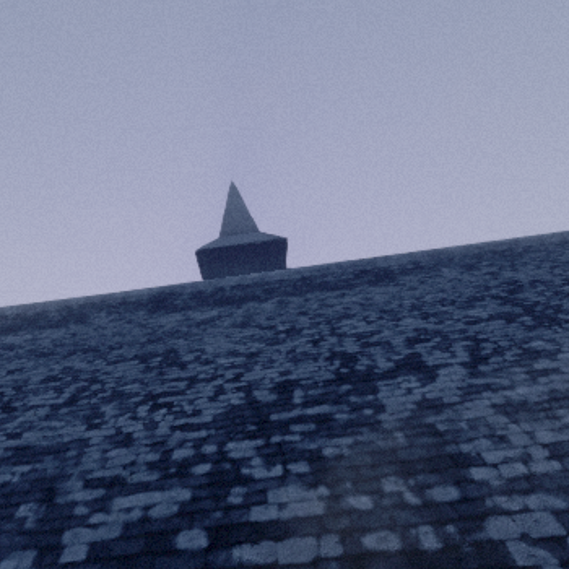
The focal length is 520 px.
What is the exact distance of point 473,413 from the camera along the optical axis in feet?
22.1

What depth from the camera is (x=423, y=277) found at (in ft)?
38.8

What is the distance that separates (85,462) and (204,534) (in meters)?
2.26

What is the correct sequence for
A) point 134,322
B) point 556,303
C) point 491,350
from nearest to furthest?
point 491,350, point 556,303, point 134,322

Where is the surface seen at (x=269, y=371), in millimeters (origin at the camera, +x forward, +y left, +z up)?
(8379, 273, -1454)

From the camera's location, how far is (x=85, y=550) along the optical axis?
5.02 m

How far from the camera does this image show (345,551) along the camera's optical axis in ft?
15.9

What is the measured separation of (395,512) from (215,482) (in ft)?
6.72

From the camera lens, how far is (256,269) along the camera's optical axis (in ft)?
80.8

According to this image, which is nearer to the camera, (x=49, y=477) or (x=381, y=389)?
(x=49, y=477)

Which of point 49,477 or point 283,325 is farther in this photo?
point 283,325

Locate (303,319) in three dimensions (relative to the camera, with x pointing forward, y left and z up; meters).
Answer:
(10.31, -0.33, -0.74)

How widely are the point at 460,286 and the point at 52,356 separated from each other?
328 inches

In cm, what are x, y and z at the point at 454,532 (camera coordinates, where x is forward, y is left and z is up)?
(500, -163, -242)

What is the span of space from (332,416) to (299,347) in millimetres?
2312

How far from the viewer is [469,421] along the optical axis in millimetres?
6578

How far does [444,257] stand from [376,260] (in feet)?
5.06

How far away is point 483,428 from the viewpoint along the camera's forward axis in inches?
254

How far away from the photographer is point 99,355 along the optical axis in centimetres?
976

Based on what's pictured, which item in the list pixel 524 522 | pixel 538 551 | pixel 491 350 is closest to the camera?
pixel 538 551

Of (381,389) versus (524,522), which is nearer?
(524,522)

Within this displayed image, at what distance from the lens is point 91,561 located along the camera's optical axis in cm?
488

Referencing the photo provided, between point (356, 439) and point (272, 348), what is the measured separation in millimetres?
3087
